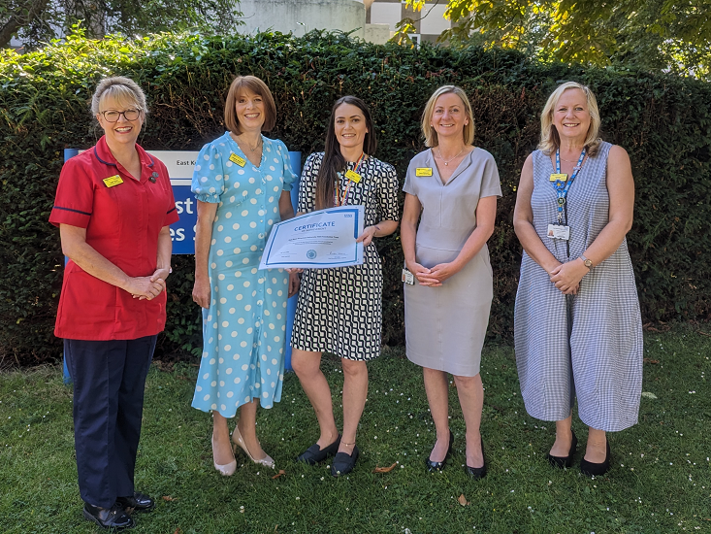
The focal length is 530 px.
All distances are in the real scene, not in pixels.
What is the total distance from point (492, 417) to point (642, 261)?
10.0ft

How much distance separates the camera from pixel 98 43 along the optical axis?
475 centimetres

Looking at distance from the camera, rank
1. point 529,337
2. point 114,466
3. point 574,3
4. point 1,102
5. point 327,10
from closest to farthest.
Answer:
point 114,466 → point 529,337 → point 1,102 → point 574,3 → point 327,10

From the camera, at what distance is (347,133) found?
301 centimetres

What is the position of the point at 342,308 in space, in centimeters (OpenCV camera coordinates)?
(-7, 24, 311)

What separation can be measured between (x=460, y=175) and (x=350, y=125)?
681mm

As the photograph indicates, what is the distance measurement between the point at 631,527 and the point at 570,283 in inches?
51.8

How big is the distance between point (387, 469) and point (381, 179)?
1.79 meters

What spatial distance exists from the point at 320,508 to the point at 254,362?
0.90m

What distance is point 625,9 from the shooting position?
691cm

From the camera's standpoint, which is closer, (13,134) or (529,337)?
(529,337)

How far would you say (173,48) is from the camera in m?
4.56

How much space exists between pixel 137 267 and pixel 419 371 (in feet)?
9.91

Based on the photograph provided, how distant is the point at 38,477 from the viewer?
3203 millimetres

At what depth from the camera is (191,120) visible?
4.49 m

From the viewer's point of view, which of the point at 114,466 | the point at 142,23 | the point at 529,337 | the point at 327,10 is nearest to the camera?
the point at 114,466

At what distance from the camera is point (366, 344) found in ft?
10.2

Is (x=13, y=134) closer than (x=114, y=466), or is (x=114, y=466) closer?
(x=114, y=466)

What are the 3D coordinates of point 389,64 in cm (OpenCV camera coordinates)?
(30, -179, 469)

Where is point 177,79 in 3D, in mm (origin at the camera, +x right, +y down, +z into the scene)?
(-1479, -1564, 4411)

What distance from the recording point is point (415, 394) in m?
4.42

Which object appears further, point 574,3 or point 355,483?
point 574,3

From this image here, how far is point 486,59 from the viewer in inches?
193
